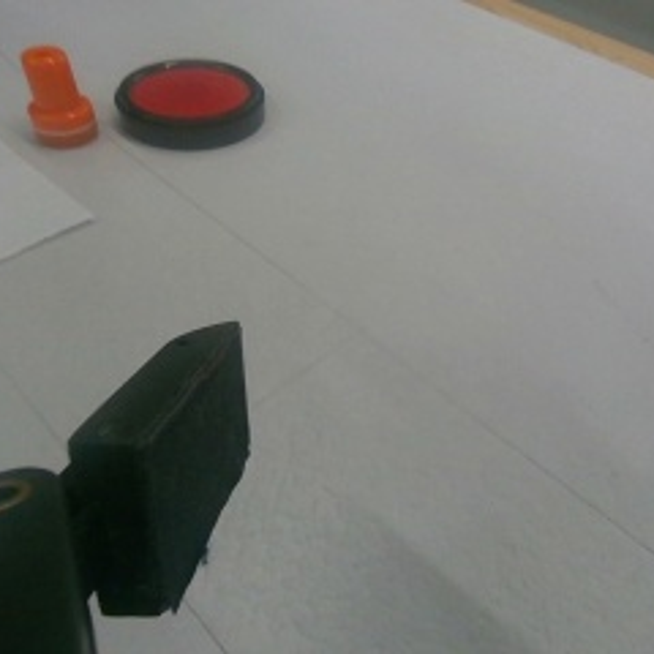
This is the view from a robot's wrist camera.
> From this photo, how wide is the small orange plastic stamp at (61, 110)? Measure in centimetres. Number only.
2
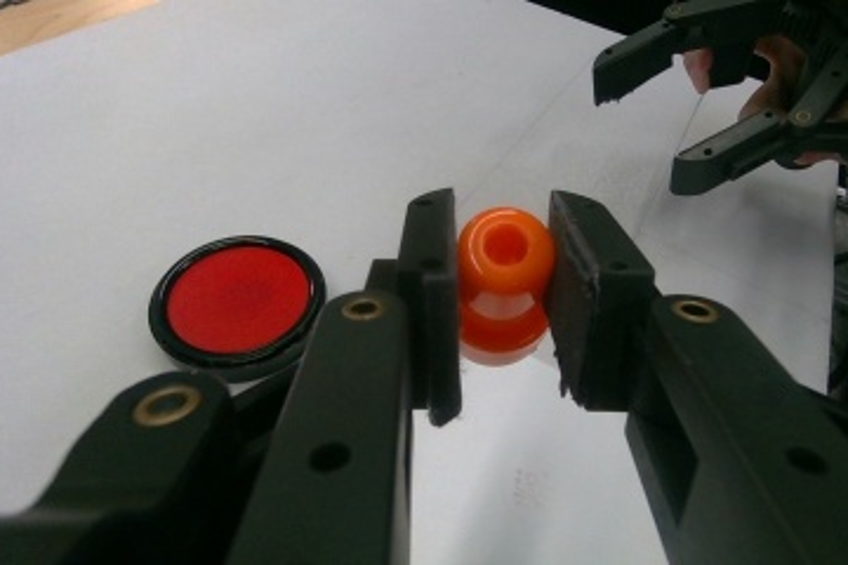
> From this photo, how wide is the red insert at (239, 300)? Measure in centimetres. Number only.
6
